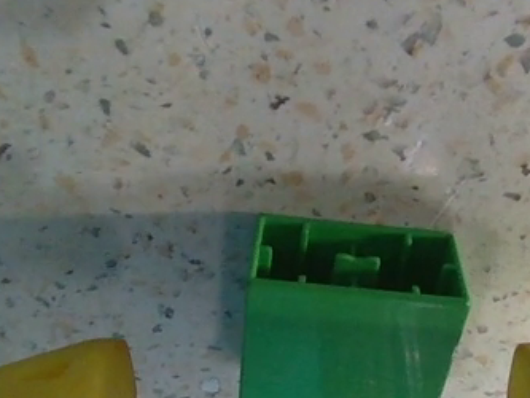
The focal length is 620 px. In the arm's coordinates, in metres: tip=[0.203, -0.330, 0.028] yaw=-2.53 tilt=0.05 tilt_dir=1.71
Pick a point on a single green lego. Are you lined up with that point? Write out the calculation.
Single green lego: pixel (350, 339)
Going straight down, the gripper lands at: (318, 370)
Offset right in the image ≈ 0.005 m
Offset up in the image ≈ 0.007 m
Image right, in the arm's axes = (cos(yaw), sin(yaw)) = (cos(-2.53), sin(-2.53)) = (-0.819, -0.574)
Image up, in the arm's axes = (-sin(yaw), cos(yaw)) = (0.574, -0.819)
Move = offset right × image right + offset up × image up = 0.005 × (-0.819, -0.574) + 0.007 × (0.574, -0.819) = (0.000, -0.009) m
Target = tip + move = (0.203, -0.330) + (0.000, -0.009) = (0.203, -0.339) m
Length of the move = √(0.000² + (-0.009)²) = 0.009 m
Lined up (within 0.02 m)? 0.009 < 0.02, so yes
